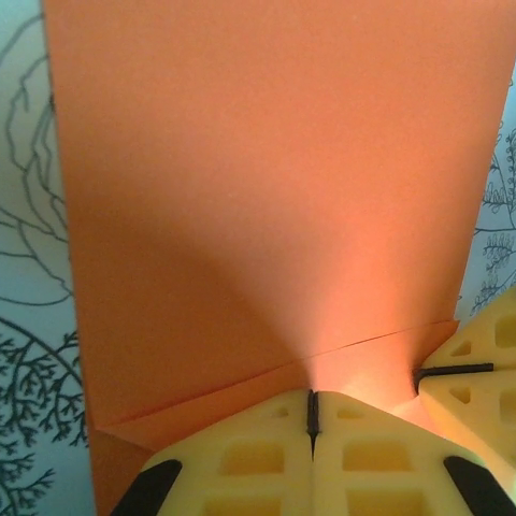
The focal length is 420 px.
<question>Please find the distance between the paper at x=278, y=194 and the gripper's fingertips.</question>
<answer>roughly 2.0 in</answer>
